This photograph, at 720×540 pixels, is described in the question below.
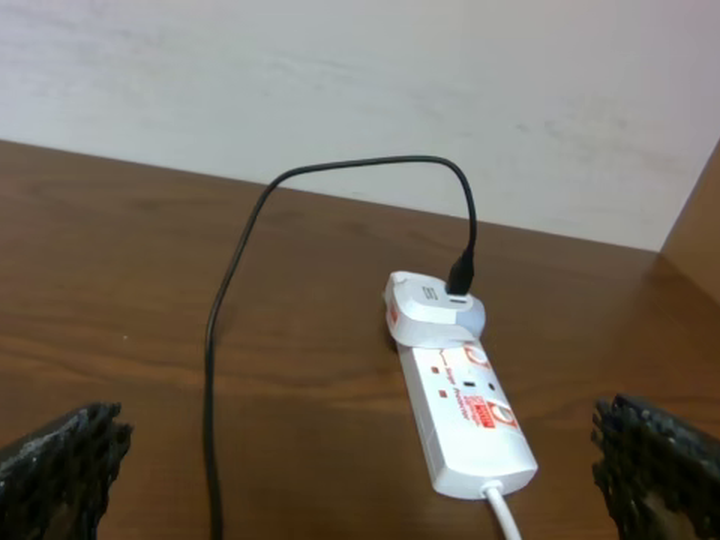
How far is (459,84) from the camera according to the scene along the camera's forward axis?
1.874ft

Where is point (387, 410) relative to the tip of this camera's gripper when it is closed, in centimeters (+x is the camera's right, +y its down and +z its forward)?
(2.1, 6.1, 23.5)

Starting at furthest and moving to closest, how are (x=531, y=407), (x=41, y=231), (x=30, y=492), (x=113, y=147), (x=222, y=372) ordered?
(x=113, y=147), (x=41, y=231), (x=531, y=407), (x=222, y=372), (x=30, y=492)

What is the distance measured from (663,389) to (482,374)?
0.192 m

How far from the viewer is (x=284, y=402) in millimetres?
317

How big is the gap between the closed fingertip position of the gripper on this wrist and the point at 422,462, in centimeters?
22.6

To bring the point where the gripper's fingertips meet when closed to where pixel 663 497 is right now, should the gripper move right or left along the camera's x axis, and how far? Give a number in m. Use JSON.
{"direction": "right", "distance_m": 0.053}

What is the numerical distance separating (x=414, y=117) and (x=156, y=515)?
0.491 m

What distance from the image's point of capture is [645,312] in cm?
53.4

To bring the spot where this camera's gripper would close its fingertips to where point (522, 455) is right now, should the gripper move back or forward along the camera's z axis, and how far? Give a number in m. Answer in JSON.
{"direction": "forward", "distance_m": 0.197}

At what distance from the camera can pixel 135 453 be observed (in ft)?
0.864

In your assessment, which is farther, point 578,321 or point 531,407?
point 578,321

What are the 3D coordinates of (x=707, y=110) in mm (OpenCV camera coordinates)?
(437, -201, 617)

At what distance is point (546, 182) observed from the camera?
0.650m

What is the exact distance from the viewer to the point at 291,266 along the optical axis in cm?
45.8

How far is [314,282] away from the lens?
44.4 cm

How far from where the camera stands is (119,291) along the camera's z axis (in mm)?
373

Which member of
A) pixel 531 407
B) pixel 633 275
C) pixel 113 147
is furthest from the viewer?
pixel 633 275

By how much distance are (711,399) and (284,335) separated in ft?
1.220

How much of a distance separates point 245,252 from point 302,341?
0.433 ft

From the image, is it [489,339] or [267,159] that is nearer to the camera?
[489,339]

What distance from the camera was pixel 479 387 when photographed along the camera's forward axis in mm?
334

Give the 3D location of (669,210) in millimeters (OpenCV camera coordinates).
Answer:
(435, -83, 690)

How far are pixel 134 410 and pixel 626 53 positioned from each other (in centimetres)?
62.9

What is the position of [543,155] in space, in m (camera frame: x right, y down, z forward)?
(0.236, -0.147, 0.629)

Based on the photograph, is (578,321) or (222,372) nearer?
(222,372)

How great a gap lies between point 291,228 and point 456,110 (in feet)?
0.815
